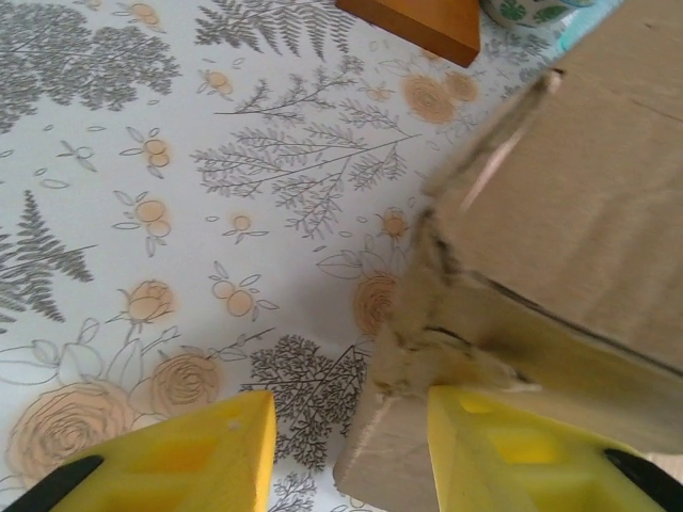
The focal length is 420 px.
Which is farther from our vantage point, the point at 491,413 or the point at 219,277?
the point at 219,277

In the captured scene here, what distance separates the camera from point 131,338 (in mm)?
173

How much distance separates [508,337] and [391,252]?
0.550ft

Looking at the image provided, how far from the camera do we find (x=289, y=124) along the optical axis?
25.0cm

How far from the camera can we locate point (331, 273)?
8.69 inches

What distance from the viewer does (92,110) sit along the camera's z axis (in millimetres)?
206

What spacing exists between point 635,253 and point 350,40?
283 mm

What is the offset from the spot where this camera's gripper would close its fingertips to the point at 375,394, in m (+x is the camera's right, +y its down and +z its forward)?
(0.006, 0.001, 0.014)

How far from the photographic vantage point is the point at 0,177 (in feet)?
0.584

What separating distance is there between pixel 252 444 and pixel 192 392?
0.366 feet

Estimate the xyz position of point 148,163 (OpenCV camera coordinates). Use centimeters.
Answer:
(-9.8, -4.6, 20.6)

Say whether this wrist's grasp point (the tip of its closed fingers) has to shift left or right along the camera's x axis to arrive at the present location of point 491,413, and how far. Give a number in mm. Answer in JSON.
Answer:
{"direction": "right", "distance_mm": 25}

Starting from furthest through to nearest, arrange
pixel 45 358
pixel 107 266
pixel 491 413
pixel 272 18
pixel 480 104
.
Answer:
pixel 480 104 → pixel 272 18 → pixel 107 266 → pixel 45 358 → pixel 491 413

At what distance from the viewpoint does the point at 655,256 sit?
73 millimetres

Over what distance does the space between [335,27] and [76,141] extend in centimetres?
19.6

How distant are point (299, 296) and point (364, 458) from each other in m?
0.091

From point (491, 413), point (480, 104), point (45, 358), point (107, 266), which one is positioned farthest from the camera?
point (480, 104)

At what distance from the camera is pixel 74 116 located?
0.201 metres

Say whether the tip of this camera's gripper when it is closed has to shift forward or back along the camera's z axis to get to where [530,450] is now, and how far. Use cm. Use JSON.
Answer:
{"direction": "back", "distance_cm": 2.2}

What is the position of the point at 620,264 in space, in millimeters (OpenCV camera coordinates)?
(48, 1, 72)

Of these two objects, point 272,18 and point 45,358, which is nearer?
point 45,358

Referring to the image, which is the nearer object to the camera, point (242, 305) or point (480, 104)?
point (242, 305)

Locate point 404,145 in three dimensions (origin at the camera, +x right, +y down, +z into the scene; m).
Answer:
(0.040, -0.075, 0.281)

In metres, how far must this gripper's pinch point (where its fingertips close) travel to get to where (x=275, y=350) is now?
0.106

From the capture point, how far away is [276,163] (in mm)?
235

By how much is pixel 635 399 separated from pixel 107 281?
0.614ft

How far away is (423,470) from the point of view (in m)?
0.134
